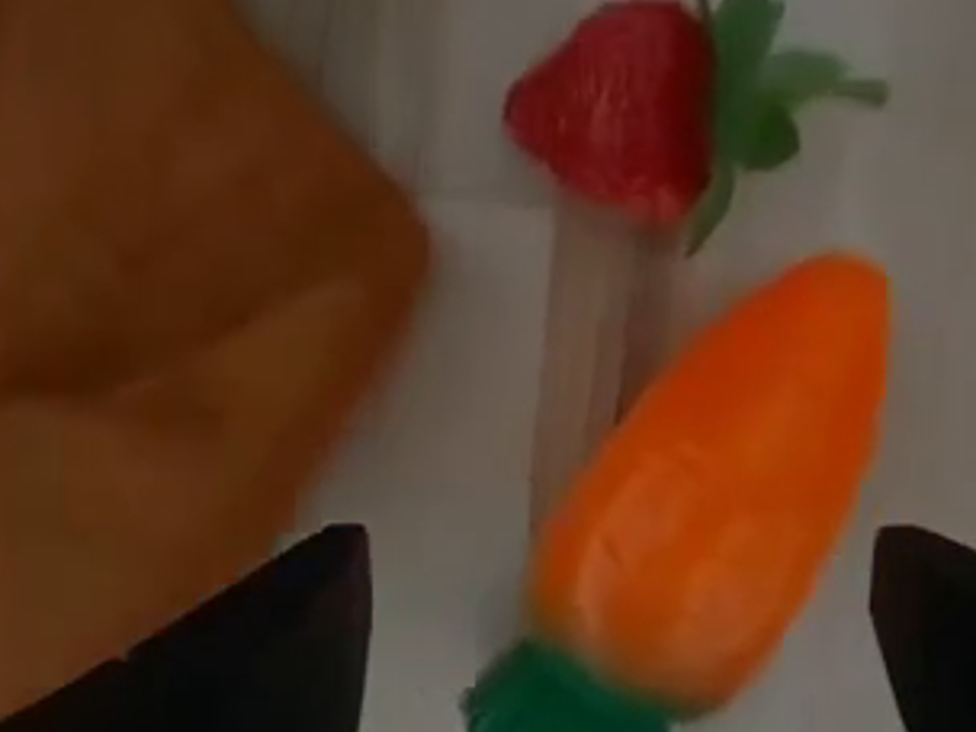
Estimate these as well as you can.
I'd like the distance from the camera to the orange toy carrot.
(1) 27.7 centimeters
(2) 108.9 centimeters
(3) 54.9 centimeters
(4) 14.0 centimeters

4

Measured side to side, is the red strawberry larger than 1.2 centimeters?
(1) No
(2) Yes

2

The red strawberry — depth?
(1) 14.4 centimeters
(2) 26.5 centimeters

1

